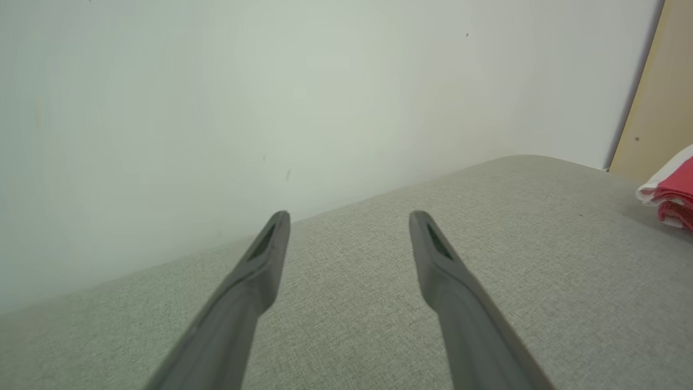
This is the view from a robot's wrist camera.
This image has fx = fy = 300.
Input: Distance, the pale wall seen at (260, 100) to the spot at pixel (512, 280)? In centimeters, please. Return JSON.
Output: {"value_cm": 35.5}
Input: Distance, the spot at pixel (218, 351) to the spot at pixel (654, 245)? In centimeters, please. Return JSON.
Output: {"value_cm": 40.2}
Input: Distance, the spot at pixel (168, 159) to the spot at pixel (575, 338)? In centimeters, please. Return JSON.
Output: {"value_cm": 43.3}
Input: Distance, the spot at pixel (291, 174) to the spot at pixel (490, 329)? In centimeters, please. Return JSON.
Output: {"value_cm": 41.9}
Input: i need the depth for the spot at pixel (512, 280)
In centimeters, please. Return JSON.
Output: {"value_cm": 23.6}
Input: What's the depth to the pale wall seen at (260, 100)? In centimeters, please. Return JSON.
Output: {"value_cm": 40.2}
Input: Which one is less deep in the scene, the spot at pixel (168, 159) or the spot at pixel (654, 245)? Return JSON.
Output: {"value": "spot at pixel (654, 245)"}
Input: From this vantage point, how far off is the spot at pixel (575, 338)? In centimeters, please. Return JSON.
Output: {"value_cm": 18.6}
